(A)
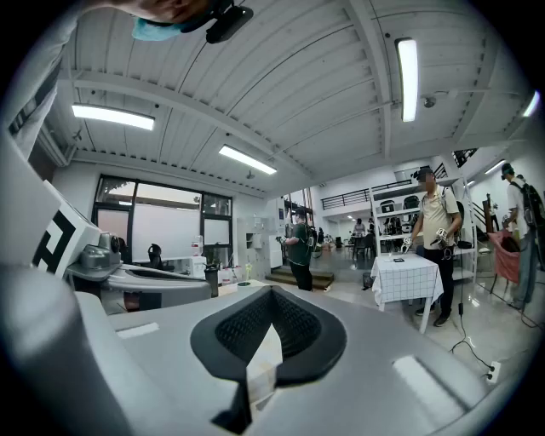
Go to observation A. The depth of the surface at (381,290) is 0.91m.
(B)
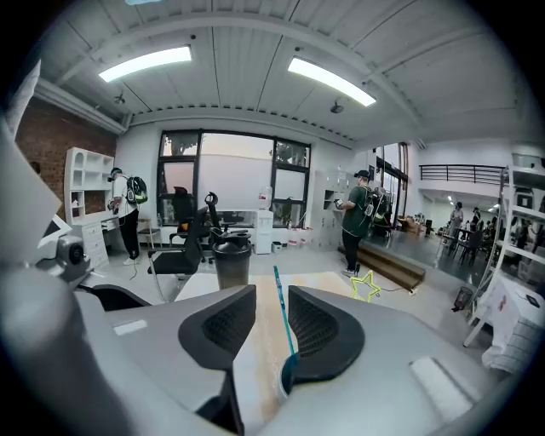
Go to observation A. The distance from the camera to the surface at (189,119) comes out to 1.39m.
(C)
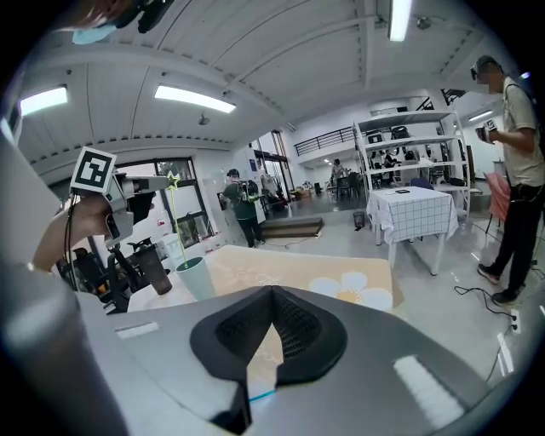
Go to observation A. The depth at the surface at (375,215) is 1.95m.
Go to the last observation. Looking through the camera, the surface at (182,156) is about 2.63m away.
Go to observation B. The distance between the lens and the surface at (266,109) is 2.06m.
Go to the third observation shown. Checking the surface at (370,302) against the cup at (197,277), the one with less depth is the surface at (370,302).
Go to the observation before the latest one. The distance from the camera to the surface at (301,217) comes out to 3.29m.
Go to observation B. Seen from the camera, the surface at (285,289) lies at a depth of 0.42m.
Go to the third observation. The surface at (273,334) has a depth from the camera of 0.20m.
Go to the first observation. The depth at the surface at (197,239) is 2.55m.
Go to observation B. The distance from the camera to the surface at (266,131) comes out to 2.53m.
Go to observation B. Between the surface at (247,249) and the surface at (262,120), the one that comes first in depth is the surface at (247,249).
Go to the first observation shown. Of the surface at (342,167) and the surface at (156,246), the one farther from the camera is the surface at (342,167).
